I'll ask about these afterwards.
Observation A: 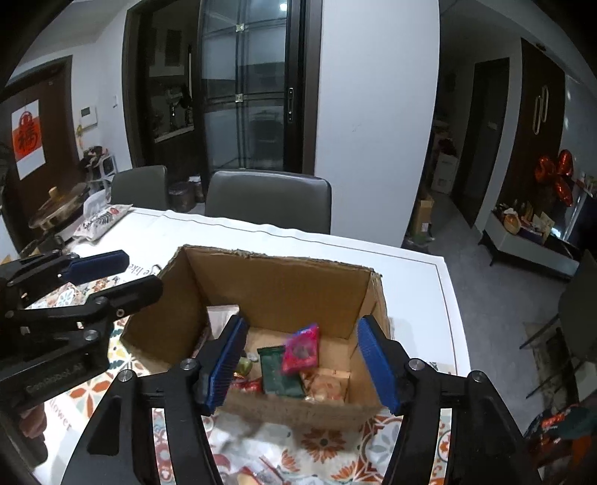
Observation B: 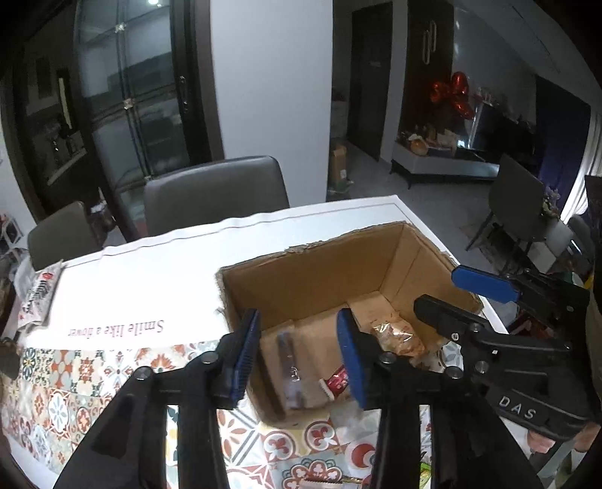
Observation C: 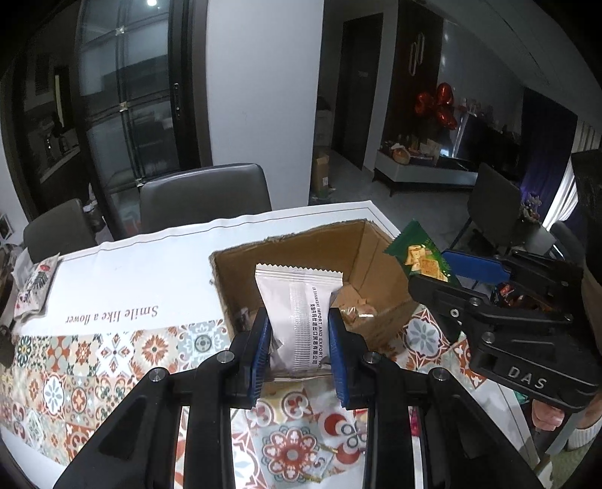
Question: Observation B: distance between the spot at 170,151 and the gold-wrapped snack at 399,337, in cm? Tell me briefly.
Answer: Just about 139.5 cm.

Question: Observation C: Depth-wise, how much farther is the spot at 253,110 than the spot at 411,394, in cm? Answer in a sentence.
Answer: Depth difference is 97.9 cm.

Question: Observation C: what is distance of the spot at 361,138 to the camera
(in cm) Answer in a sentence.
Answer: It's about 259.1 cm away.

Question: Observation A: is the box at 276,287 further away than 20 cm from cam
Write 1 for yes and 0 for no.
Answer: 1

